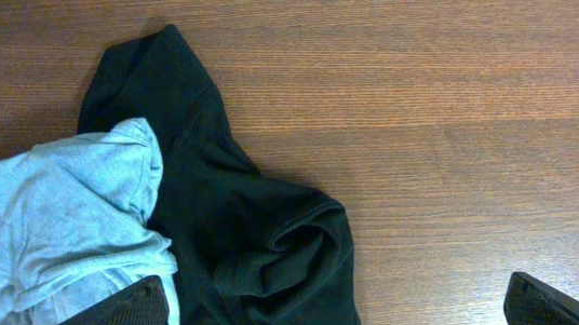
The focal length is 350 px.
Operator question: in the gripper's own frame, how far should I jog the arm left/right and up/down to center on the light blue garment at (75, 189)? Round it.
Left: 0.18 m, down: 0.04 m
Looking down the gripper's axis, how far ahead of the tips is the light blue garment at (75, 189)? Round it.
Approximately 0.13 m
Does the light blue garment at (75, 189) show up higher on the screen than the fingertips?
Yes
